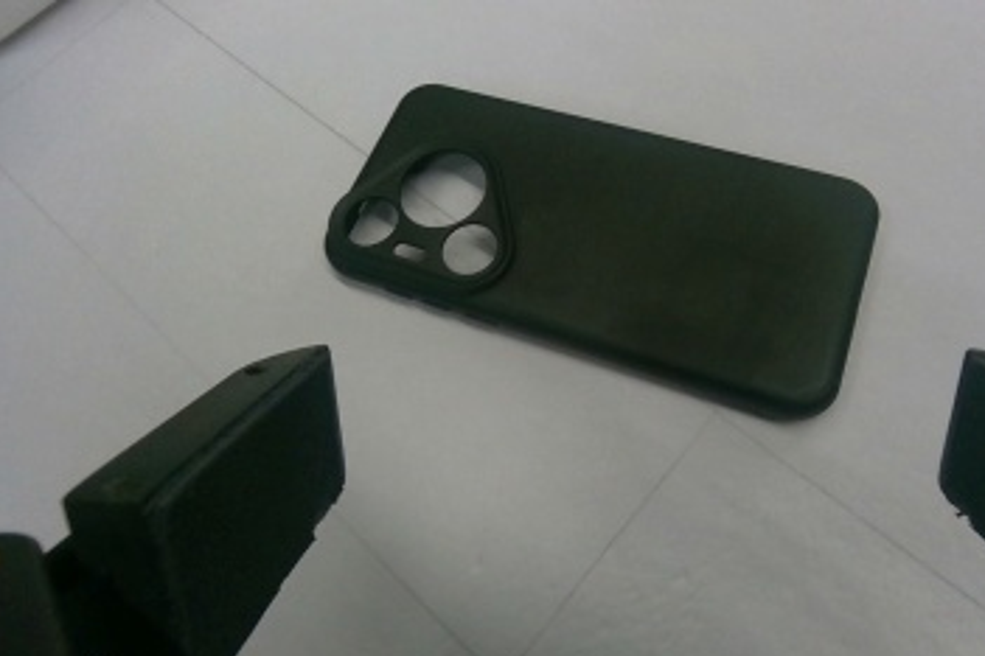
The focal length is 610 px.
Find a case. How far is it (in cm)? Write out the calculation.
Position in the image: (621, 245)
Edges: (356, 183), (857, 308)
Apparent size = √((857 − 356)² + (308 − 183)²) = 516 px
Actual size ≈ 16.1 cm
Distance from the camera = focal length × actual size ÷ apparent size = 610 × 16.1 ÷ 516 = 19.0 cm
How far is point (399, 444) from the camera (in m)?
0.183
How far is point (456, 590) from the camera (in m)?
0.167
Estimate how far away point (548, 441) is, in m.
0.178
